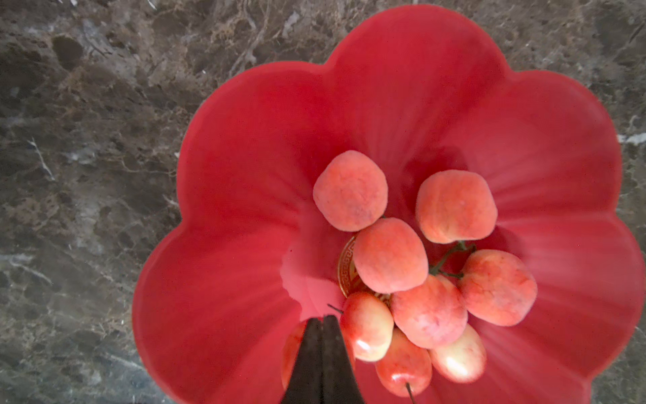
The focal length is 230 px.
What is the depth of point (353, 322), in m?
0.136
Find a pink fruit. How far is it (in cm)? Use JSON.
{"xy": [499, 288], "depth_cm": 12.8}
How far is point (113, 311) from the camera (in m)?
0.151
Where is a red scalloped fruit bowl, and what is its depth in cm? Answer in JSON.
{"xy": [416, 96], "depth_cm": 11.9}
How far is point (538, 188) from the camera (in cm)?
12.9
